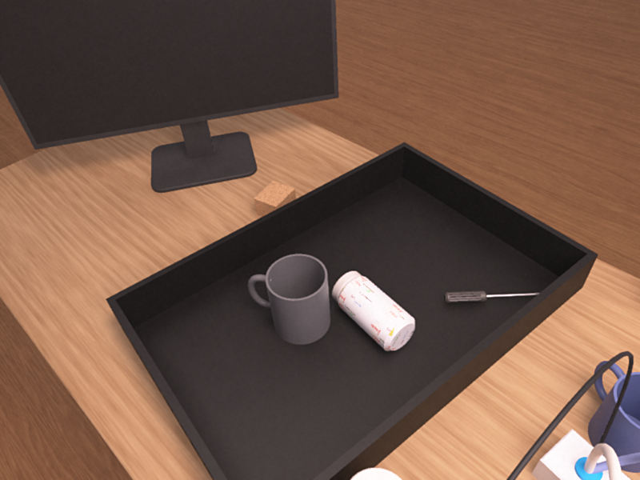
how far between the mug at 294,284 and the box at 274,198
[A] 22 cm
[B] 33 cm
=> [A]
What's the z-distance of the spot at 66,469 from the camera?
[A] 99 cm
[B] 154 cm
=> [B]
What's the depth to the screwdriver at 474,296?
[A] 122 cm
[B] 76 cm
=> [B]
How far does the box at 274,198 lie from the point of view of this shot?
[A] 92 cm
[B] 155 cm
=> [A]
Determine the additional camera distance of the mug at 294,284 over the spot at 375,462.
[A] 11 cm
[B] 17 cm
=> [B]
